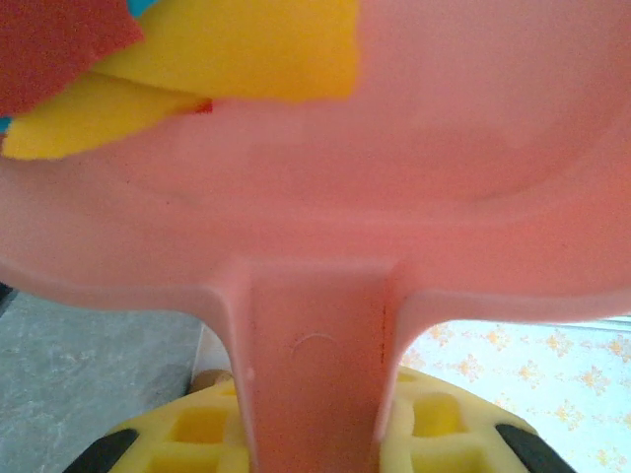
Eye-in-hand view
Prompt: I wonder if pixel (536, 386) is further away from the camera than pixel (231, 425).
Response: Yes.

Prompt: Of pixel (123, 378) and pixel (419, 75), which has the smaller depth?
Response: Pixel (419, 75).

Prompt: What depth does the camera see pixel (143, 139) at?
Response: 3.1 inches.

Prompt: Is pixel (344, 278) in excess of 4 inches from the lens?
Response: No.

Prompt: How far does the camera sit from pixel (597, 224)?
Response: 2.6 inches.

